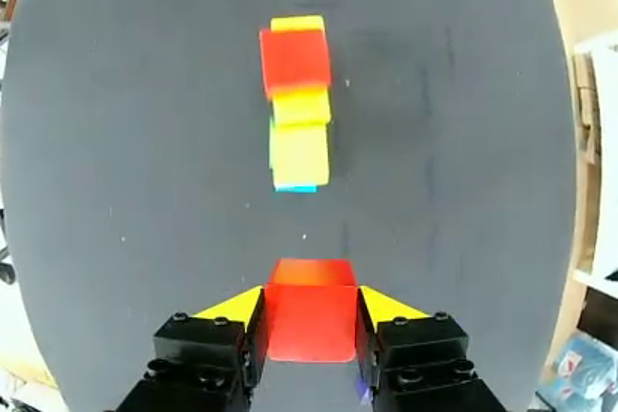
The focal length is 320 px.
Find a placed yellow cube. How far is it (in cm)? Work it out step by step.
Position in the image: (298, 107)
Endpoints: (272, 108), (329, 105)
Size in the image = sqrt((329 - 272)^2 + (108 - 105)^2) = 57 px
Physical size ≈ 3.1 cm
Depth = focal length * physical size / size in the image = 320 * 3.1 / 57 = 17.4 cm
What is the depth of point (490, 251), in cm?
28.7
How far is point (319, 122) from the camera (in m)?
0.170
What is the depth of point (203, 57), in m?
0.244
